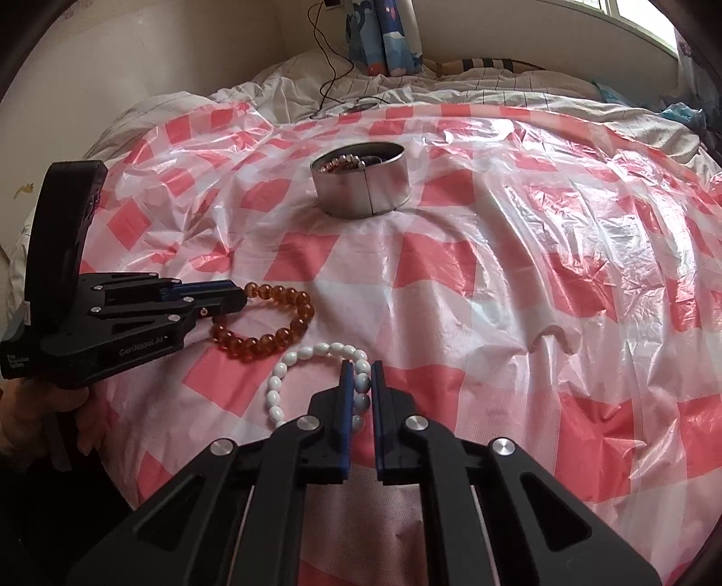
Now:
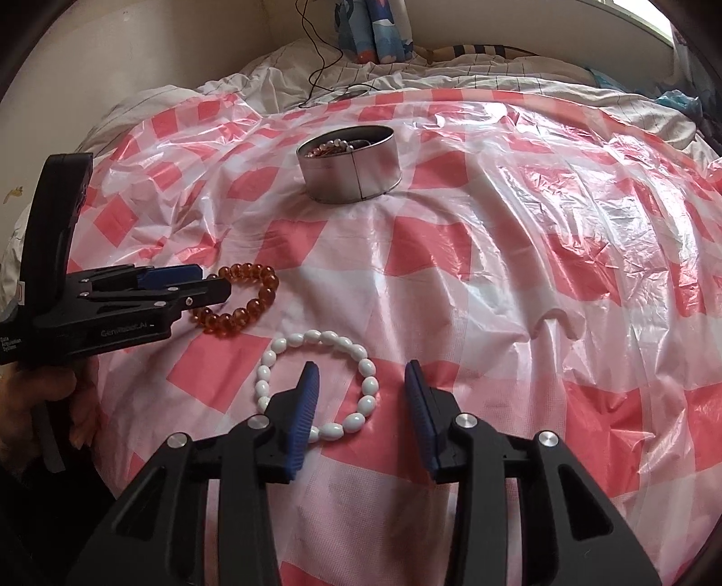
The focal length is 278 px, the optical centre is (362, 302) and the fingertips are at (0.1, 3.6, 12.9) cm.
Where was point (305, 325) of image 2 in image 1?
[318, 336]
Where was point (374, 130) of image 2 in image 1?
[385, 146]
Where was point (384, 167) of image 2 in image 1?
[394, 184]
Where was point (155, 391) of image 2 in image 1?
[170, 394]
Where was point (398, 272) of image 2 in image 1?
[407, 287]
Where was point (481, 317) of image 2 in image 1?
[483, 332]
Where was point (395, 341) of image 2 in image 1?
[405, 352]
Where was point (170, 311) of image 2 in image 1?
[184, 325]
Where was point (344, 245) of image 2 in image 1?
[356, 259]
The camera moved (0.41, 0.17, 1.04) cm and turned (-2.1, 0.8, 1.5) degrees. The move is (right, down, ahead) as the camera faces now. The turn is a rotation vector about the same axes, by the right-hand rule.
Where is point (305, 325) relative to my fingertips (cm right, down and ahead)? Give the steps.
In image 1: (318, 336)
Lens distortion: small
With the camera's turn undone = (318, 336) rotated by (2.1, -0.8, -1.5) degrees = (315, 327)
Parallax in x = 315 - 305 = 10 px
Pixels from centre = 315 - 362 = -47 px
Depth = (focal length * move right - pixels from centre * move ahead) / parallax = (278 * 0.41 - (-47) * 1.04) / 10 = (113.98 - (-48.88)) / 10 = 162.86 / 10 = 16.3 cm
Right of the camera = (x - centre x) * depth / focal length = (305 - 362) * 16.3 / 278 = -3.3 cm
Down from the camera = (y - centre y) * depth / focal length = (325 - 302) * 16.3 / 278 = 1.3 cm
From the fingertips = (right, down, depth) - fingertips = (-3.3, 1.3, 16.3) - (0.1, 3.6, 12.9) = (-3.4, -2.3, 3.4) cm
Would closing now pinch that exact spot? no
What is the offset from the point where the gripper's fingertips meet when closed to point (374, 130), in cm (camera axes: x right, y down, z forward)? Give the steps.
In image 1: (385, 146)
Lens distortion: too large to triangulate
Depth by eye: about 25.2 cm
Right of the camera: about 1.3 cm
Down from the camera: about -18.2 cm
From the fingertips = (right, down, depth) - fingertips = (1.3, -18.2, 25.2) - (0.1, 3.6, 12.9) = (1.2, -21.8, 12.3) cm
Would closing now pinch that exact spot? no
